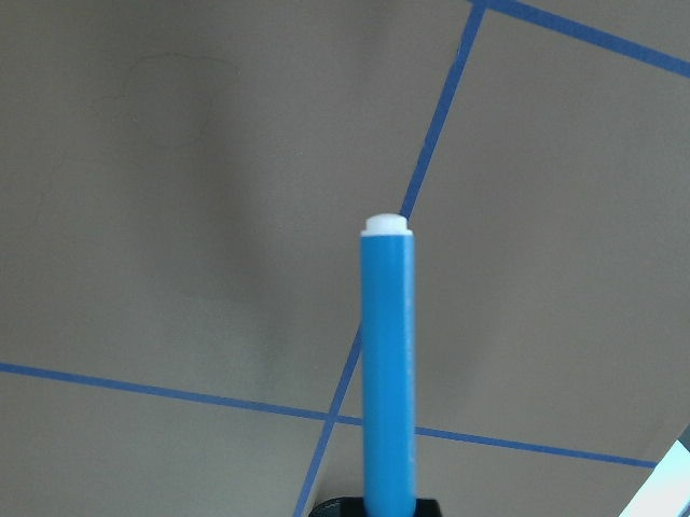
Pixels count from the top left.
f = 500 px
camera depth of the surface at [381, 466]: 5.3 inches.
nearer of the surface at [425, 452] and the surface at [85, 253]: The surface at [85, 253].
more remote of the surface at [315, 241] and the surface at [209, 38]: The surface at [315, 241].
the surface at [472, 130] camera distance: 15.3 inches.
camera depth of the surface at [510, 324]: 18.7 inches.
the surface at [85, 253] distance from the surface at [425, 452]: 15.5 inches.
